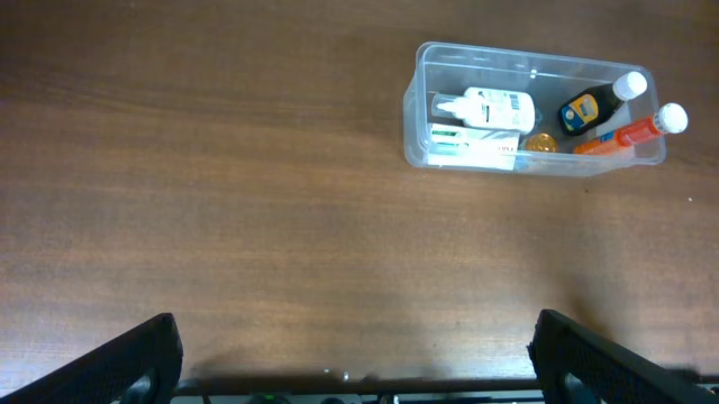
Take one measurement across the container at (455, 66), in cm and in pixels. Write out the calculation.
Physical span ≈ 15.1 cm
Edge pixels: (532, 172), (539, 54)
Span in pixels = √((539 - 532)² + (172 - 54)²) = 118 px
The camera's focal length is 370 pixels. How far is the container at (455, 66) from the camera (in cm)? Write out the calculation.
Distance from the camera = focal length × physical span / span in pixels = 370 × 15.1 / 118 = 47.3 cm
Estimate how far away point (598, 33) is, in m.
0.60
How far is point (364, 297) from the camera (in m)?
0.45
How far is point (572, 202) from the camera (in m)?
0.53
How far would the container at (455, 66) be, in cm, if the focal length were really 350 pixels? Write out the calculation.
Distance from the camera = focal length × physical span / span in pixels = 350 × 15.1 / 118 = 44.8 cm
